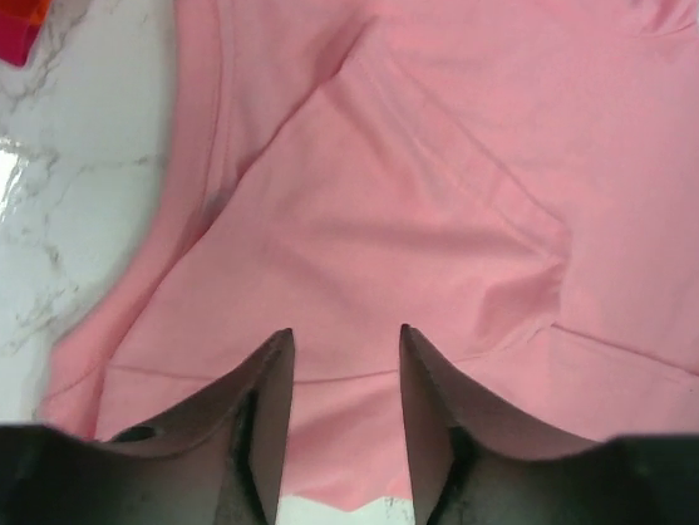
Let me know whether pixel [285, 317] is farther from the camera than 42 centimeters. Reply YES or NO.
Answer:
NO
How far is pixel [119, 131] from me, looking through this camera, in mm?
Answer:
From the viewpoint of this photo, pixel [119, 131] is 179 millimeters away.
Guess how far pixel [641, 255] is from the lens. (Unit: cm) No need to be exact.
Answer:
From the viewpoint of this photo, pixel [641, 255] is 33 centimeters away.
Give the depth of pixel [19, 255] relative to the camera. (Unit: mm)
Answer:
Along the camera's viewing axis, pixel [19, 255] is 171 millimeters out.
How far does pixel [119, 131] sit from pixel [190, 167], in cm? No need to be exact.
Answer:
As the crow flies, pixel [190, 167] to pixel [119, 131] is 3 centimeters.
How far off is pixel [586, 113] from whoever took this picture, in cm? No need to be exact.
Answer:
The range from the camera to pixel [586, 113] is 28 centimeters.
